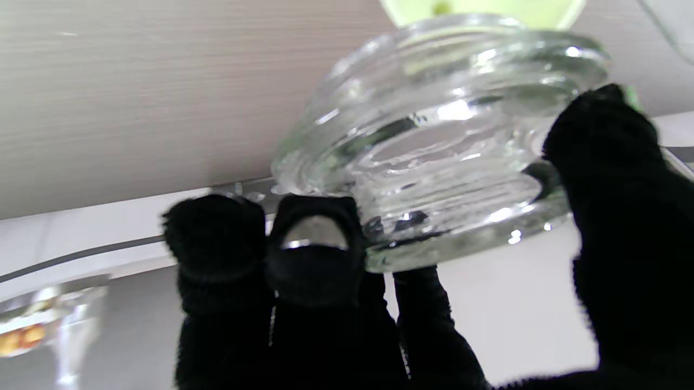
Of the two, the spot at (63, 57) and the spot at (184, 176), the one nearest the camera is the spot at (63, 57).
The z-distance from the camera to the spot at (678, 42) is 384mm.
The distance from the camera to the spot at (502, 342) comes out to 374mm.
The spot at (43, 292) and the spot at (184, 176) are 216mm apart.
The camera depth at the spot at (551, 318) is 395mm.
Ranking the spot at (222, 21) and the spot at (43, 292) by depth, the farther comes out as the spot at (43, 292).
